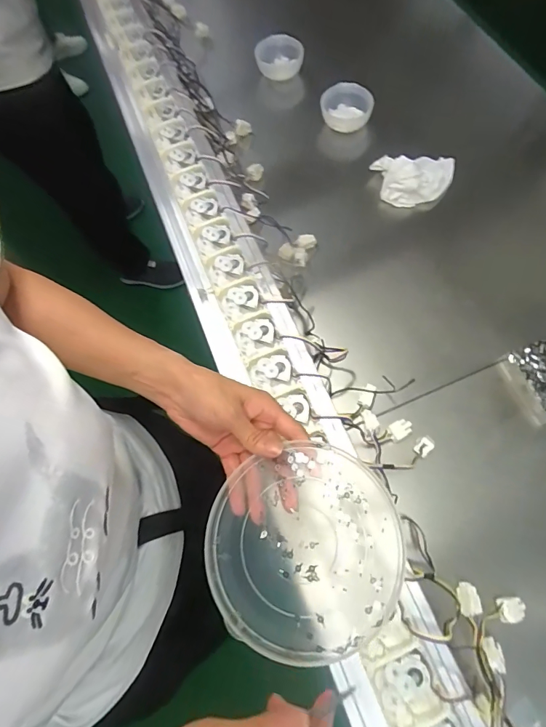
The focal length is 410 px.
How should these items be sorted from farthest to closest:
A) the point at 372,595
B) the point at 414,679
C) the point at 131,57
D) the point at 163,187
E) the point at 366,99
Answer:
1. the point at 366,99
2. the point at 131,57
3. the point at 163,187
4. the point at 414,679
5. the point at 372,595

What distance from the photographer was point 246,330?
0.48 meters

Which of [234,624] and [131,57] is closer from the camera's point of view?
[234,624]

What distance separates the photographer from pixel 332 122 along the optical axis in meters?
0.74

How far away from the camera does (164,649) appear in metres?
0.51

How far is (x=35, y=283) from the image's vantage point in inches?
15.90

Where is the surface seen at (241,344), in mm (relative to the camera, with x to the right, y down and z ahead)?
(-35, -22, 479)

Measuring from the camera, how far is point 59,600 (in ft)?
0.75

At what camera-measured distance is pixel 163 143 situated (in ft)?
1.93

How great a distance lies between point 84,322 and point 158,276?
1.14m

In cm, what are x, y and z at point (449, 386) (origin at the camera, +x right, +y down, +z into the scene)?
(26.0, 3.3, 59.5)

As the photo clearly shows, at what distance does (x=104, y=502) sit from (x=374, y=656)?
27.5 centimetres

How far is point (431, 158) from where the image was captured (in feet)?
2.38

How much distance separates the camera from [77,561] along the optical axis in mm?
242

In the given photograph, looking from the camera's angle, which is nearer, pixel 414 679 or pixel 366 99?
pixel 414 679

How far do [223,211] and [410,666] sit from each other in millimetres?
525

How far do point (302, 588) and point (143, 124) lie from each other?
640 millimetres

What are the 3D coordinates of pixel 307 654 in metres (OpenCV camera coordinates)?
(0.027, 0.220, 0.323)

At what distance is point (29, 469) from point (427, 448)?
451 millimetres

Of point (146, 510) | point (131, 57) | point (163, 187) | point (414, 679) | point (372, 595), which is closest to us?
point (372, 595)

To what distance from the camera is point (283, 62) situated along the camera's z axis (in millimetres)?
819

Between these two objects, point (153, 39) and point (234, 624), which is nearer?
point (234, 624)

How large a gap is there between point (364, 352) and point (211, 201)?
34.8 centimetres
